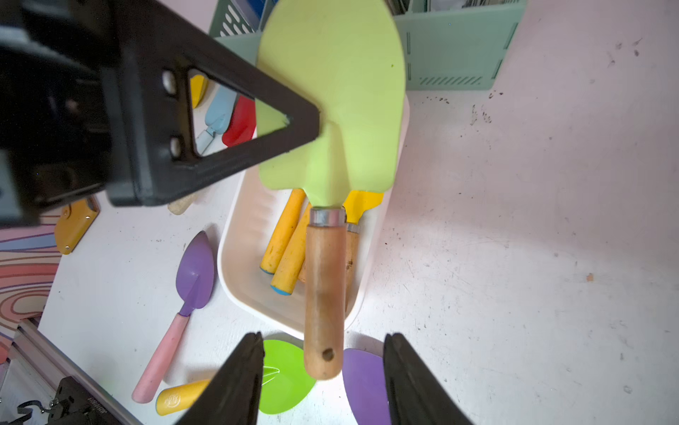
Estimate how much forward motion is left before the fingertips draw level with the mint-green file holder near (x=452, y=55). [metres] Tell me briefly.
About 0.206 m.

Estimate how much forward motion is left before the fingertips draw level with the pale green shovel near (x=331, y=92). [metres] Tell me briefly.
About 0.072 m.

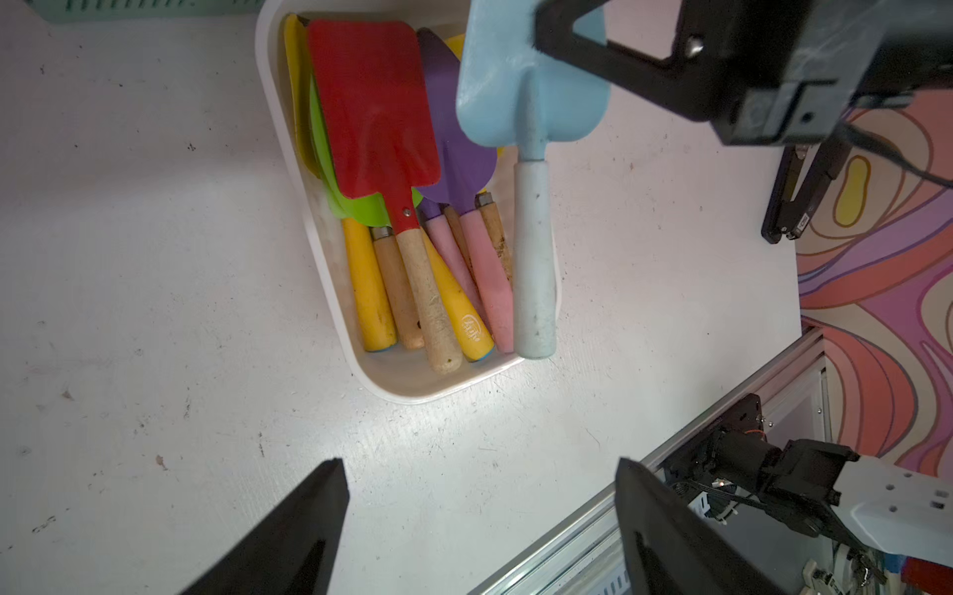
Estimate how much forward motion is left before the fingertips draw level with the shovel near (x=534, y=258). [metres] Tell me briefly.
About 0.099 m.

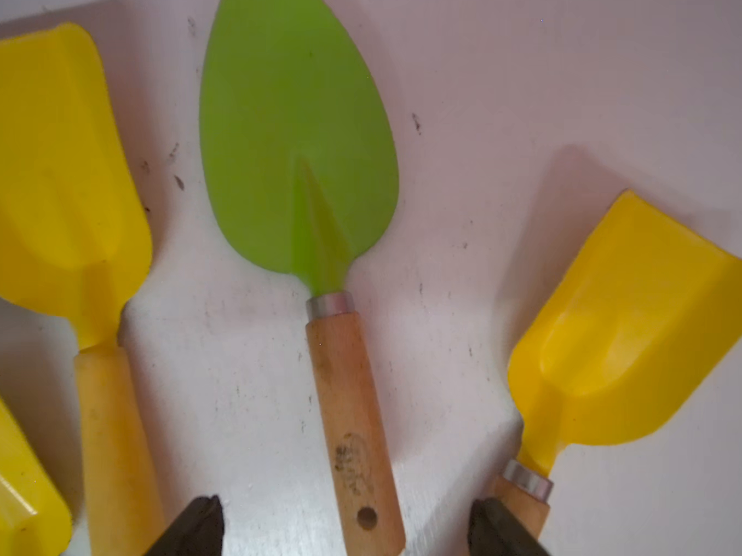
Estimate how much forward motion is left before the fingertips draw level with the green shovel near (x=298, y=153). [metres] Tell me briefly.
About 0.096 m.

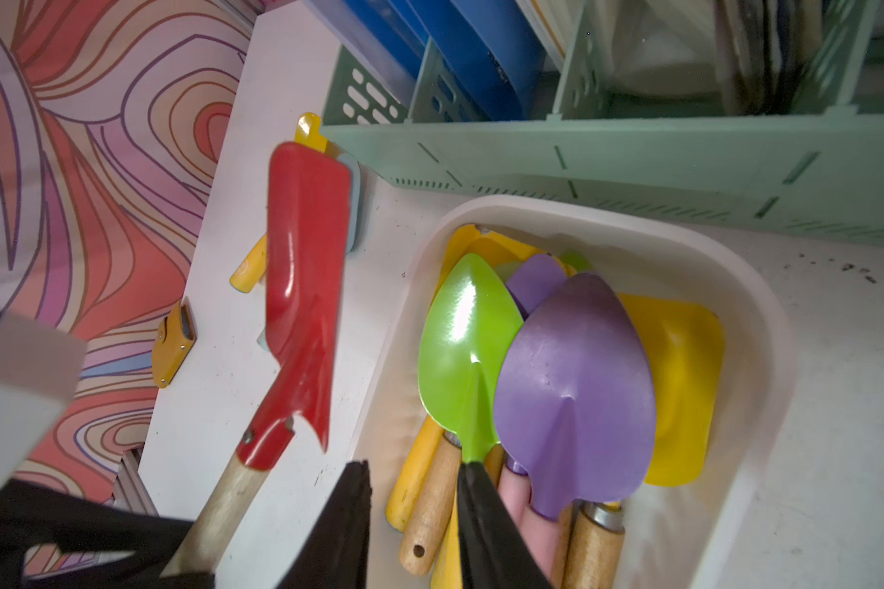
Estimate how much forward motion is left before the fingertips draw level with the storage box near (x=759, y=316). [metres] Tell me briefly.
About 0.039 m.

